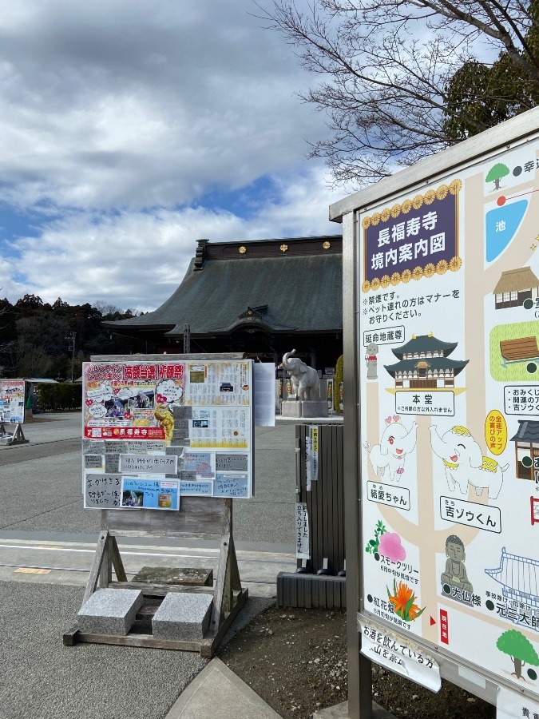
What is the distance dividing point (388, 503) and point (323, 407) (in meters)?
18.2

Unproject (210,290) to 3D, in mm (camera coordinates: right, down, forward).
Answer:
(-3540, -4137, 33500)

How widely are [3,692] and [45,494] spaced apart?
554 cm

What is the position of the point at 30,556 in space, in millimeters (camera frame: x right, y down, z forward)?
(-2168, 1787, 5078)

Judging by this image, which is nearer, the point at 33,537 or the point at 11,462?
the point at 33,537

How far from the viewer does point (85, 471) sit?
3.88 meters

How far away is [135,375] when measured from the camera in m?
3.82

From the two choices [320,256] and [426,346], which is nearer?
[426,346]

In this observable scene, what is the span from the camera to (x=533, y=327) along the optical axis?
1.71 meters

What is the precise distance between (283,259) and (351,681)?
32.9m

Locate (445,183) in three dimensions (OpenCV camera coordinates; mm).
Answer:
(640, -641, 2037)

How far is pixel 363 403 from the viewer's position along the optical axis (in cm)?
239

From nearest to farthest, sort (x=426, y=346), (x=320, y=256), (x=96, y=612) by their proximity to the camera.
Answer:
1. (x=426, y=346)
2. (x=96, y=612)
3. (x=320, y=256)

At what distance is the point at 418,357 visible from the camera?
82.8 inches

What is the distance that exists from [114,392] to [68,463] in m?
8.10

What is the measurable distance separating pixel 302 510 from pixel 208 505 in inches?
26.3

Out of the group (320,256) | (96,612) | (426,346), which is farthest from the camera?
(320,256)

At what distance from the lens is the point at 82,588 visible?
14.1ft

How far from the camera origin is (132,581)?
156 inches

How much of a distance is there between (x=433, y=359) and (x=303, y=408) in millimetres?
18159

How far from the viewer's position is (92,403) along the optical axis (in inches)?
153

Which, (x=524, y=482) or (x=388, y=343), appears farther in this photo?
(x=388, y=343)

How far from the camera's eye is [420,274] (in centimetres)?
212
